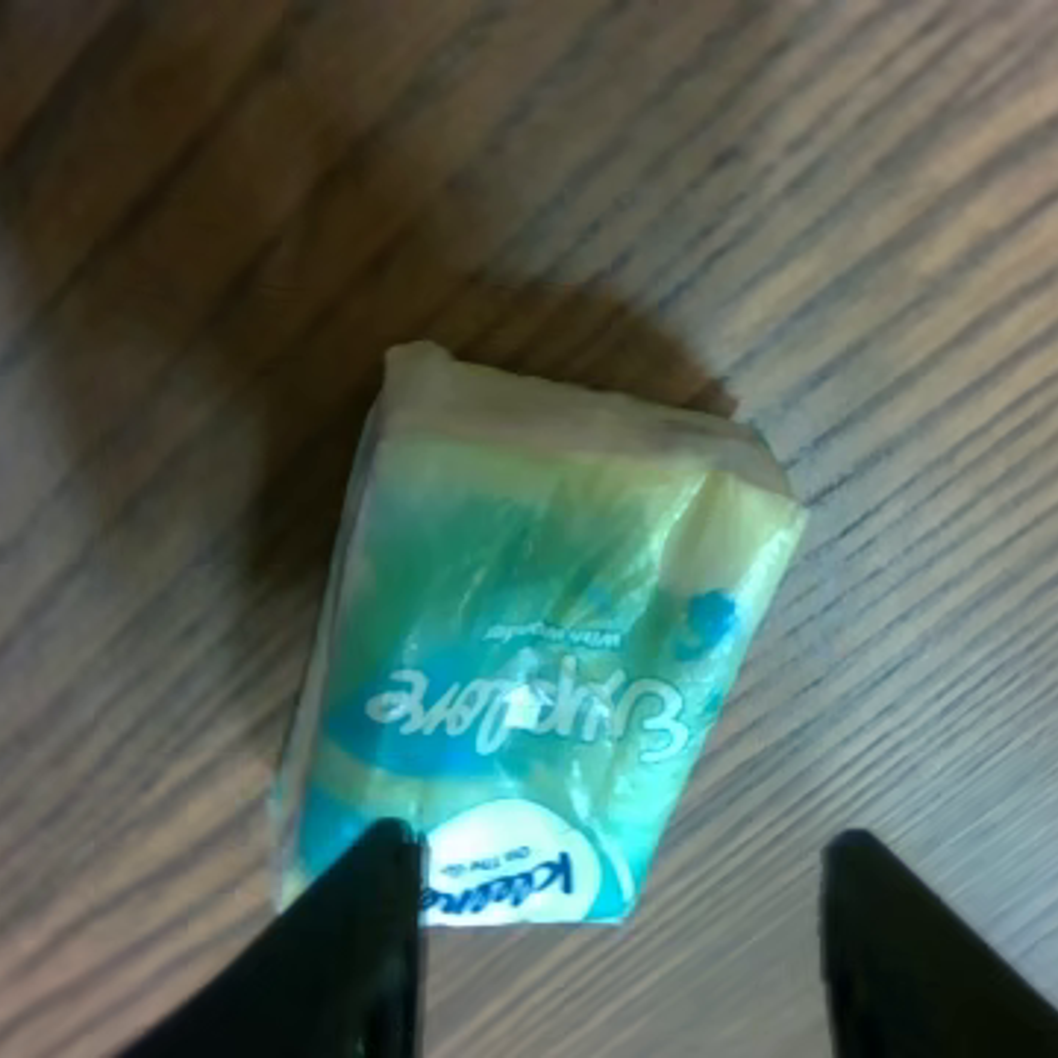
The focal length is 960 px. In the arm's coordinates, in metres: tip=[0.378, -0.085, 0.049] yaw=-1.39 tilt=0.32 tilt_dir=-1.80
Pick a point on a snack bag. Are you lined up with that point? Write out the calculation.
Snack bag: at (571, 530)
Spot straight below the gripper: (588, 708)
Offset right in the image ≈ -0.001 m
Offset up in the image ≈ 0.025 m
Image right, in the arm's axes = (cos(yaw), sin(yaw)) = (cos(-1.39), sin(-1.39)) = (0.180, -0.984)
Image up, in the arm's axes = (-sin(yaw), cos(yaw)) = (0.984, 0.180)
Move = offset right · image right + offset up · image up = -0.001 · (0.180, -0.984) + 0.025 · (0.984, 0.180) = (0.024, 0.005) m
Target = tip + move = (0.378, -0.085) + (0.024, 0.005) = (0.402, -0.080) m
Distance to move = √(0.024² + 0.005²) = 0.025 m
Lined up (within 0.02 m)? 0.025 ≥ 0.02, so no
